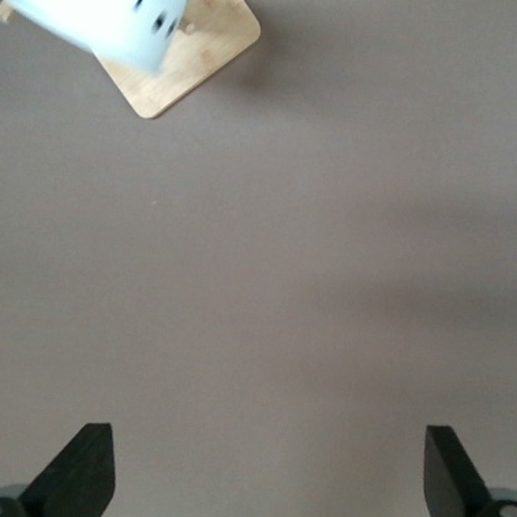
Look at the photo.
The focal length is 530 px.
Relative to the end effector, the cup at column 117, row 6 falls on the left.
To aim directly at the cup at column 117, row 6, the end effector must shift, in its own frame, up.
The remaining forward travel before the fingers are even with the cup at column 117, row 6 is 5in.
